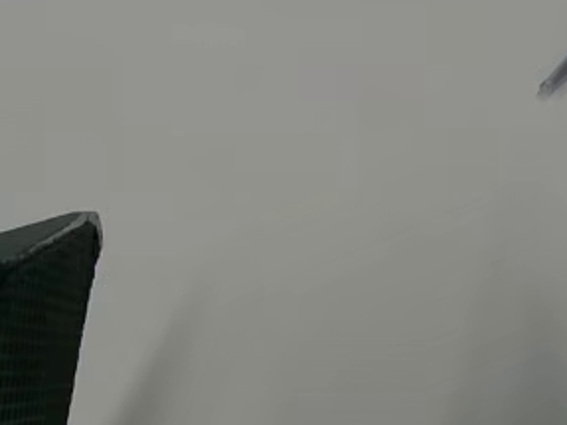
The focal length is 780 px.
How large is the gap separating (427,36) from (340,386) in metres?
0.117

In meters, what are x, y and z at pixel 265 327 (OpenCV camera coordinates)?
(-0.004, 0.024, 0.170)

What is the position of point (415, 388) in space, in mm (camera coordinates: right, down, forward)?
(26, 34, 155)

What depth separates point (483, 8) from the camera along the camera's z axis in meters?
0.234

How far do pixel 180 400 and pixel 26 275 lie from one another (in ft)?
0.293

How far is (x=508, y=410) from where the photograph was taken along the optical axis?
0.146 meters

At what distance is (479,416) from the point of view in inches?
5.81

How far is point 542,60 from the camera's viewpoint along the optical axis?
0.215 meters

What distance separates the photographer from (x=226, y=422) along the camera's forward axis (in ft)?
0.517

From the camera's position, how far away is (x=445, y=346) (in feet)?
0.519

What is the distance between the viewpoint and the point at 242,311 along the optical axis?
0.570ft

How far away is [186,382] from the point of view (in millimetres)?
164

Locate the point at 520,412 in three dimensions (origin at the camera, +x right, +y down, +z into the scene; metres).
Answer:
(0.044, 0.037, 0.145)

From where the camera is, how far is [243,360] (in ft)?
0.544
